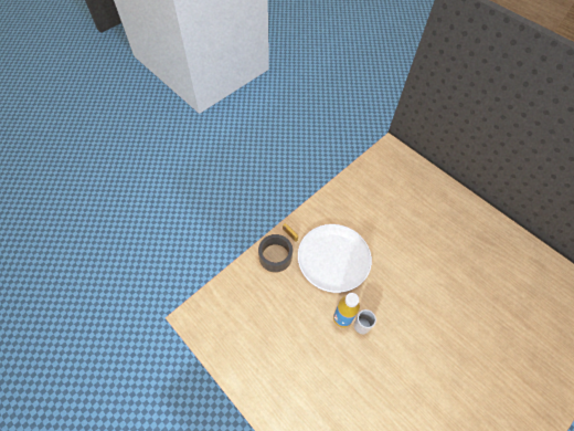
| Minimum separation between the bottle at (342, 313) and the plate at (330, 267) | 1.6 inches |
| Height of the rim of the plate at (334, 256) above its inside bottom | 0.5 inches |
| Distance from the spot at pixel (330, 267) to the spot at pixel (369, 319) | 6.9 inches |
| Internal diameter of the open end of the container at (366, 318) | 1.6 inches |
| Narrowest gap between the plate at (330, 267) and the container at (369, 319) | 2.9 inches |
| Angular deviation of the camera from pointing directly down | 30° |
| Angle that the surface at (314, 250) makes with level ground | 1° |
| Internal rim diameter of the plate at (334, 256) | 8.0 inches |
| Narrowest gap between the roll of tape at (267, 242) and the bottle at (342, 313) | 7.0 inches |
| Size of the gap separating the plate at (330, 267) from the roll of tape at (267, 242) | 0.6 inches |
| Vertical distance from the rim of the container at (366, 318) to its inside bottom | 2.4 inches |
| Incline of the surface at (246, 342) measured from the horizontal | 0° |
